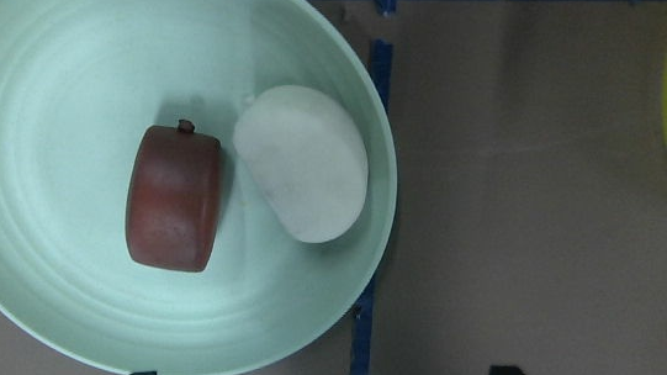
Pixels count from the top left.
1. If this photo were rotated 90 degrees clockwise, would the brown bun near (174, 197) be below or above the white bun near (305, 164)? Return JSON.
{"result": "above"}
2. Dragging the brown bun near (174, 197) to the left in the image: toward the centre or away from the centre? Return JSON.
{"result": "away from the centre"}
